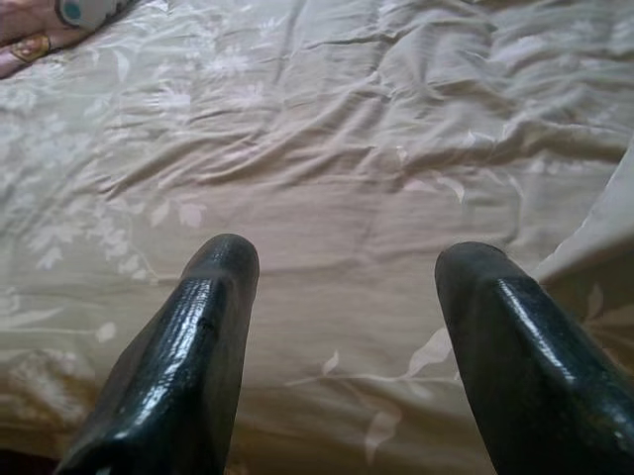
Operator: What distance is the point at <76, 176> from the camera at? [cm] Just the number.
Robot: 53.1
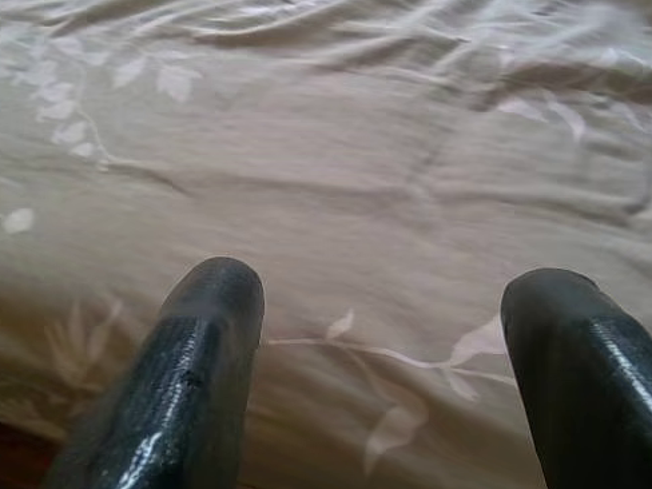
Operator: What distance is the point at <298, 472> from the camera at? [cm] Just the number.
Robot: 31.0
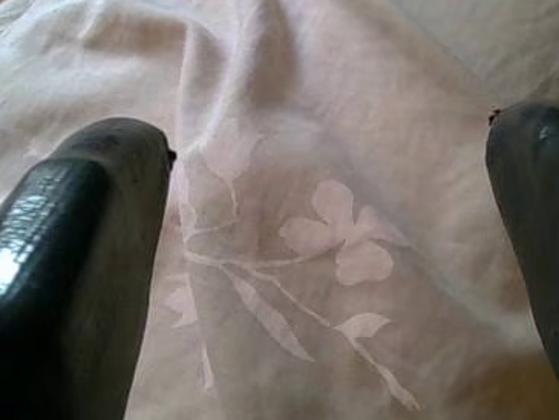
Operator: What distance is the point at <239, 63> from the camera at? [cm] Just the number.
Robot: 23.8
